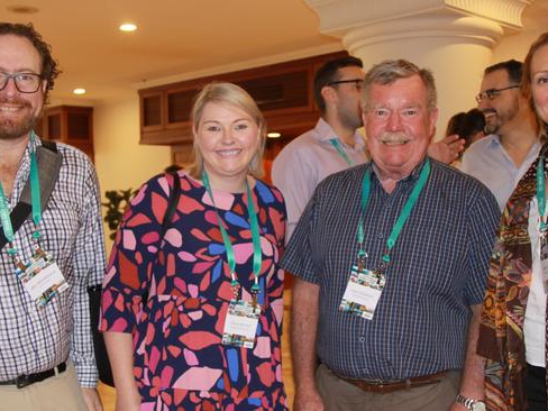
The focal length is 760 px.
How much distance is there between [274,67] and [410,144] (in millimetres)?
7011

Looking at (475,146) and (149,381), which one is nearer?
(149,381)

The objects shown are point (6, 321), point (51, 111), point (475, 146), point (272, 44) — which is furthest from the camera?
point (51, 111)

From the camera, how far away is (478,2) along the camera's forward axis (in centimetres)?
428

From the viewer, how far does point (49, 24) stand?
6960mm

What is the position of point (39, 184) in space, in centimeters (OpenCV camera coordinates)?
(-66, -6, 215)

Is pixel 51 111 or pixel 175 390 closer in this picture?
pixel 175 390

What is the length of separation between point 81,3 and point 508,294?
5.15 metres

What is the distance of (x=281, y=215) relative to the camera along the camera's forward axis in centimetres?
236

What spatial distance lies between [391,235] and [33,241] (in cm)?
101

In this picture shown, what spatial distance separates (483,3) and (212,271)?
9.48 ft

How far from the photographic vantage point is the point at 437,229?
219 centimetres

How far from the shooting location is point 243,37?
7870 millimetres

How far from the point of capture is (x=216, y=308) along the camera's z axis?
2117mm

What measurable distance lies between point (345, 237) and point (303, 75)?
6.74 metres

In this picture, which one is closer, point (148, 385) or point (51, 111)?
point (148, 385)

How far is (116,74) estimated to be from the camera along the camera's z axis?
1004cm

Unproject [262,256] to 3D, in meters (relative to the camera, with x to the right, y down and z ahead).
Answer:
(-0.03, 0.15, 2.21)

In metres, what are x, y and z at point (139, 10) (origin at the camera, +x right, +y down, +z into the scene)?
(-1.16, -1.68, 6.56)

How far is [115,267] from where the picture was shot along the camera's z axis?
2166 millimetres

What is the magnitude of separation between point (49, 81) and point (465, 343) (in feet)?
4.82

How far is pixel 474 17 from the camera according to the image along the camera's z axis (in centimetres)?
427

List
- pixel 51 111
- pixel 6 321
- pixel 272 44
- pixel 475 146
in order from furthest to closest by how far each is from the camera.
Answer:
pixel 51 111
pixel 272 44
pixel 475 146
pixel 6 321
